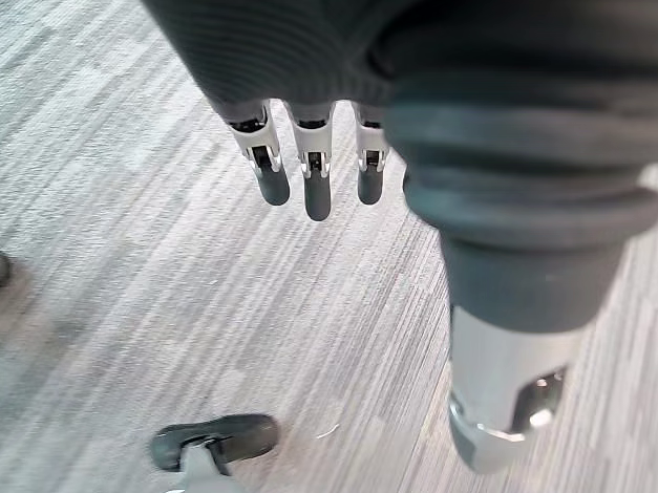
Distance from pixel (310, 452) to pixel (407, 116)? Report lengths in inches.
24.1 inches
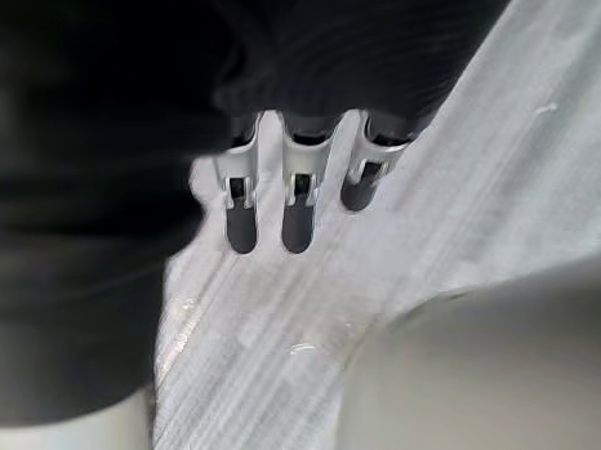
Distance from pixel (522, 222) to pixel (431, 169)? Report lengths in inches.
5.5 inches
